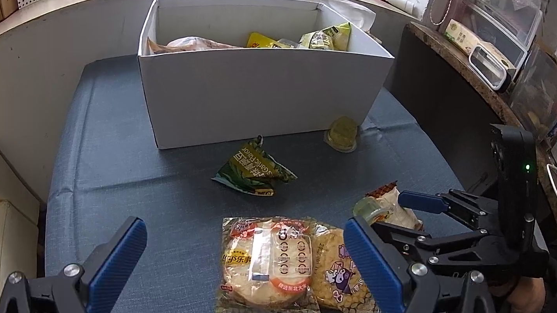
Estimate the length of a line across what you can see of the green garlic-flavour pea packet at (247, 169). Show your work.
True span ≈ 5.5 cm
Opposite edges: (234, 154), (270, 195)
Apparent span = √((270 − 234)² + (195 − 154)²) = 55 px
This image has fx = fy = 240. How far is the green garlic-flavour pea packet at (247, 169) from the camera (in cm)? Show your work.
Depth = focal length × true span ÷ apparent span = 240 × 5.5 ÷ 55 = 24.0 cm
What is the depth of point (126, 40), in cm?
38.4
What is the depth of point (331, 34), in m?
0.322
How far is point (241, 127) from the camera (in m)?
0.271
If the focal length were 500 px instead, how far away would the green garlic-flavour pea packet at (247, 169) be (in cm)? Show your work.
Depth = focal length × true span ÷ apparent span = 500 × 5.5 ÷ 55 = 50.0 cm
